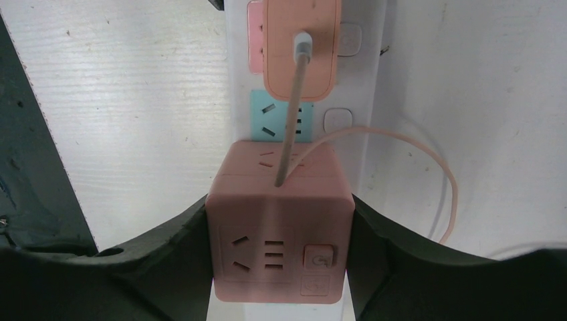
Range to the spot at pixel (501, 96)? [cm] Return JSON. Answer: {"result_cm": 17.1}
Farther one, the spot at pixel (291, 248) or the spot at pixel (214, 154)? Return JSON. Answer: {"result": "spot at pixel (214, 154)"}
Need depth of the spot at pixel (41, 208) from the camera. [cm] Return JSON. Answer: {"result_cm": 24.3}
How far is it from the spot at pixel (85, 128) over to the spot at pixel (291, 248)? [cm] Return JSON. Answer: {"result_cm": 18.2}
how far is it the spot at pixel (214, 154) to the spot at pixel (234, 271)
[cm] Return JSON. Answer: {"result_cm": 10.4}
How far away does the spot at pixel (282, 28) sit from the point where this was shot? [cm] Return JSON. Answer: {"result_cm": 10.6}
Give the depth of the spot at pixel (234, 271) relative to the camera. [cm] Return JSON. Answer: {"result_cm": 11.7}
I want to know how far the spot at pixel (85, 128) is from the camera. [cm] Return JSON. Answer: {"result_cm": 20.7}
